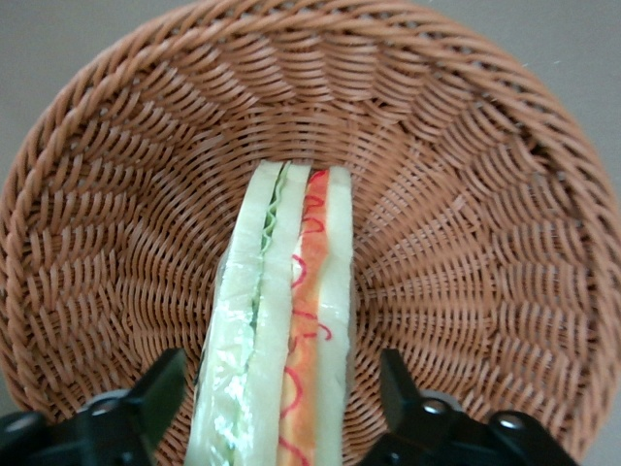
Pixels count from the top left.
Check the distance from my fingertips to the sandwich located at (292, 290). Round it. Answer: 4 centimetres away.
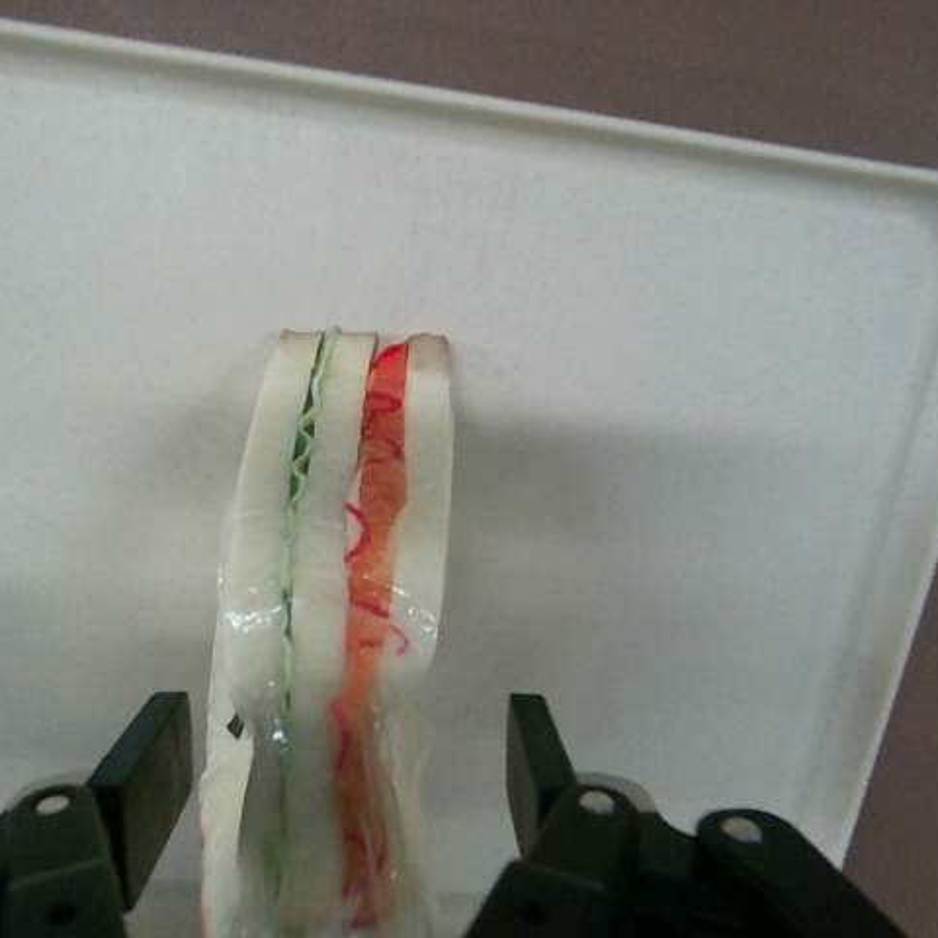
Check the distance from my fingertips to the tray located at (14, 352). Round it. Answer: 13 centimetres away.
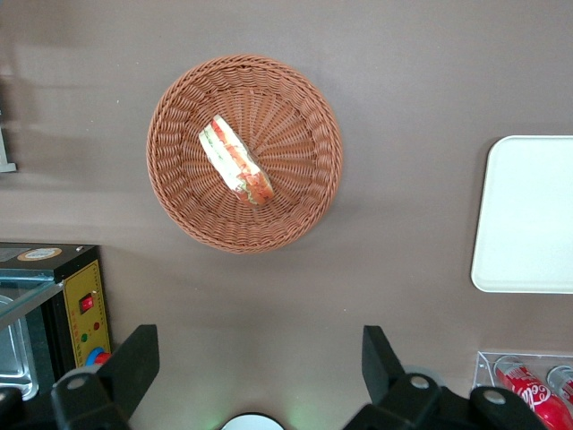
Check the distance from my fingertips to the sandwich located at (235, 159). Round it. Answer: 34 centimetres away.
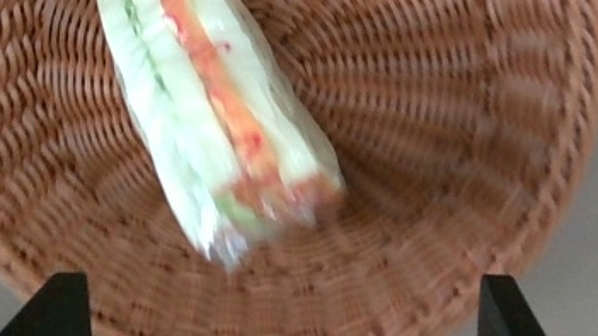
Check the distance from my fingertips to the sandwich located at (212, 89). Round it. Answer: 9 centimetres away.
